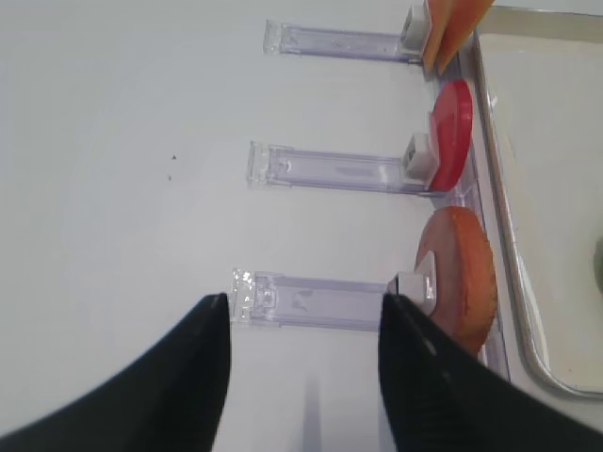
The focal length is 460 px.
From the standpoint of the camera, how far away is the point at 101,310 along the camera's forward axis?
12.50 inches

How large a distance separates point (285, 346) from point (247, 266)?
0.208 ft

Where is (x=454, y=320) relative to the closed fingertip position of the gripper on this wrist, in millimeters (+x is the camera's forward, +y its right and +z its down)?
(122, 79, 33)

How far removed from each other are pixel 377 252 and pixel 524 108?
205mm

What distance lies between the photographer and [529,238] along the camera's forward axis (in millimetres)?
361

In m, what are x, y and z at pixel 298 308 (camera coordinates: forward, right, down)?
(0.325, -0.003, 0.073)

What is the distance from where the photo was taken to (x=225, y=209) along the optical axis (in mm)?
360

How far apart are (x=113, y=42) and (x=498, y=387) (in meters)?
0.460

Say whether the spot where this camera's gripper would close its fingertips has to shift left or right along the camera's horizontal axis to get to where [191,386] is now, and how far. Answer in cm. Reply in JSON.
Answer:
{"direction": "left", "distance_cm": 2.1}

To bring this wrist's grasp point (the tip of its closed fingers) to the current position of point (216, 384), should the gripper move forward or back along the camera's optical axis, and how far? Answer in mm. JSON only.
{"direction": "back", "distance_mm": 18}

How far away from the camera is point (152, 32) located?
17.75 inches

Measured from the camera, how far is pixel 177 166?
378 mm

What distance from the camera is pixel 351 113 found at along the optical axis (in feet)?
1.359

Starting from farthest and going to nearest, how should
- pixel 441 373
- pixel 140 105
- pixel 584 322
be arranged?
1. pixel 140 105
2. pixel 584 322
3. pixel 441 373

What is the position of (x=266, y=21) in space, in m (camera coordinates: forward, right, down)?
(0.467, -0.037, -0.185)

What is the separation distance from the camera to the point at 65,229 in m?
0.346

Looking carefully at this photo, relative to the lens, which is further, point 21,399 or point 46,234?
point 46,234

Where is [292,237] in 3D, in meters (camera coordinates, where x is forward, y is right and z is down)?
(0.352, -0.008, 0.025)

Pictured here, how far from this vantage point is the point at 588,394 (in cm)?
30.1

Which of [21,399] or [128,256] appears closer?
[21,399]

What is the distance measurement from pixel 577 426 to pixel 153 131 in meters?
0.380

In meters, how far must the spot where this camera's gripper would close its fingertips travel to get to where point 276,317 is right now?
0.206

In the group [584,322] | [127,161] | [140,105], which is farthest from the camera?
[140,105]

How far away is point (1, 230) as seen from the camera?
0.342 metres

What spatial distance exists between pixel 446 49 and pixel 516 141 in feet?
0.338

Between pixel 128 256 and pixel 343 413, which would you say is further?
pixel 128 256

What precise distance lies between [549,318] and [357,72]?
0.264 metres
